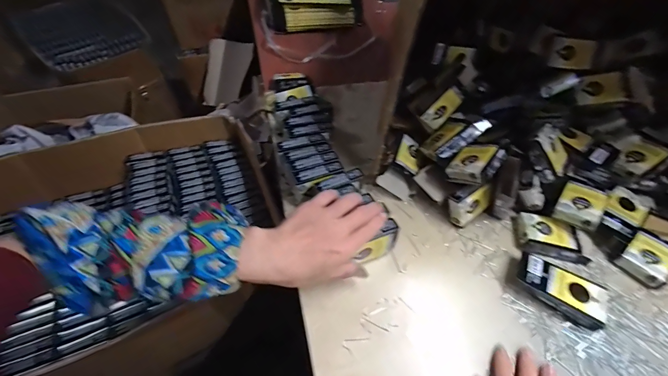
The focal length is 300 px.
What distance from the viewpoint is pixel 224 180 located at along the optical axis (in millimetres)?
612

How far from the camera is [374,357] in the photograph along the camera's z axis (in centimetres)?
33.5

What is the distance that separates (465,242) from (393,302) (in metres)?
0.139

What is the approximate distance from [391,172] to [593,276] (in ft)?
0.983

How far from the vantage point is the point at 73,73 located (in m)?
1.225

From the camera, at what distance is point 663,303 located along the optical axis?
0.388 meters

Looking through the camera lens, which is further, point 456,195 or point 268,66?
point 268,66

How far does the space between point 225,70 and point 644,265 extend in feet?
3.934

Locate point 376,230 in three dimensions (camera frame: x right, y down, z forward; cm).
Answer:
(4.9, 4.9, 35.3)

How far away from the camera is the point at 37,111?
0.970m

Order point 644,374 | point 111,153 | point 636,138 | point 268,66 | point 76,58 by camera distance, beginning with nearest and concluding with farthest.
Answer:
point 644,374
point 636,138
point 111,153
point 268,66
point 76,58

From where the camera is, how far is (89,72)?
123.4 cm

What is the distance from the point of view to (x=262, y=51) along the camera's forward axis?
2.314ft

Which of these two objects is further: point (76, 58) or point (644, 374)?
point (76, 58)

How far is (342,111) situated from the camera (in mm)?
595

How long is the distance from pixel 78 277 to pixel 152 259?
68 mm

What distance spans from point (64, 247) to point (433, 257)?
15.56 inches

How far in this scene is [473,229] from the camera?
43.5 cm

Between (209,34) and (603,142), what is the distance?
133.0 centimetres

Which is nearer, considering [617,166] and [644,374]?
[644,374]

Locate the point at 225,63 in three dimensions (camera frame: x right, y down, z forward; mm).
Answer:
(-389, -448, 1096)

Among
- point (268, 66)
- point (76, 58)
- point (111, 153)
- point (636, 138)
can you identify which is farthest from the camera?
point (76, 58)

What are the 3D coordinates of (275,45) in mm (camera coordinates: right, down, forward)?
(-134, -329, 702)
